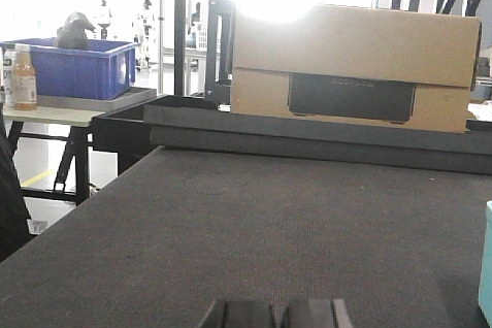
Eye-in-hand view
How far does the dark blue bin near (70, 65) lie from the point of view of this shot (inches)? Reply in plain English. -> In this image, the depth of the dark blue bin near (70, 65) is roughly 70.5 in.
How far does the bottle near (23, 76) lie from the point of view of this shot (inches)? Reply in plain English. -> In this image, the depth of the bottle near (23, 76) is roughly 65.4 in.
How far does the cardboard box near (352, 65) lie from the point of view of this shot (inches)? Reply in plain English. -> In this image, the depth of the cardboard box near (352, 65) is roughly 40.5 in.
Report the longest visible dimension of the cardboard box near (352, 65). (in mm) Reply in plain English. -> At full length, the cardboard box near (352, 65) measures close to 482 mm.
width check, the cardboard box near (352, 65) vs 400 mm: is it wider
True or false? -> false
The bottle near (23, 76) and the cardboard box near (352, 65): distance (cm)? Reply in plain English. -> Between the bottle near (23, 76) and the cardboard box near (352, 65), the distance is 114.8 cm.
